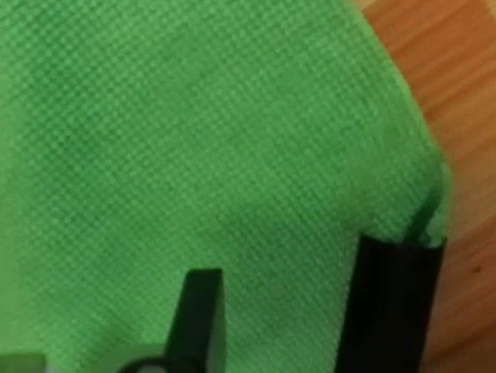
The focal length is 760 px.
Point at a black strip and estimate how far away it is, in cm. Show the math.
Position in the image: (394, 276)
Opposite edges: (345, 314), (427, 331)
Apparent size = sqrt((427 - 345)**2 + (331 - 314)**2) = 84 px
True size ~ 2.1 cm
Distance = focal length * true size / apparent size = 760 * 2.1 / 84 = 19.0 cm
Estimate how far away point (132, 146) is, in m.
0.181
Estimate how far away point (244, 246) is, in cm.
19.3
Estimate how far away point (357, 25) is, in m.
0.169
